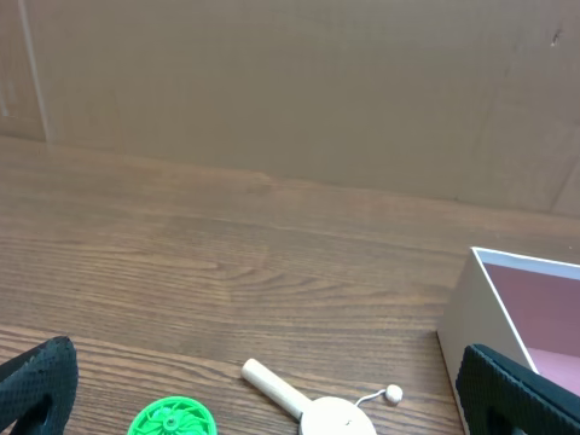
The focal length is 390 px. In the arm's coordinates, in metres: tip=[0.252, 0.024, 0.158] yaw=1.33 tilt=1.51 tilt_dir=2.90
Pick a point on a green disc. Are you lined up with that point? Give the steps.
Green disc: pixel (177, 416)
Spot straight below the gripper: below the picture
Error right in the picture ~ -0.038 m
Error up in the picture ~ 0.079 m
Picture right, in the arm's axes = (cos(yaw), sin(yaw)) = (cos(1.33), sin(1.33)) = (0.238, 0.971)
Picture up, in the arm's axes = (-sin(yaw), cos(yaw)) = (-0.971, 0.238)
Move = error right * picture right + error up * picture up = -0.038 * (0.238, 0.971) + 0.079 * (-0.971, 0.238) = (-0.086, -0.018) m
Target = tip + move = (0.252, 0.024) + (-0.086, -0.018) = (0.166, 0.006) m
Distance to move = sqrt((-0.086)**2 + (-0.018)**2) = 0.088 m
Lined up (within 0.02 m)? 0.088 >= 0.02, so no
